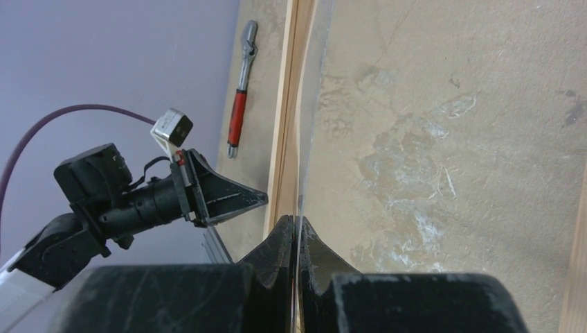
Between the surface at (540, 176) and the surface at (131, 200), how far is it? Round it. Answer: About 16 inches.
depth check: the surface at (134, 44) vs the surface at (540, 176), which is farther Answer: The surface at (134, 44).
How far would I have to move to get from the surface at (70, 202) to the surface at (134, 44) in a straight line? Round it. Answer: About 15 inches.
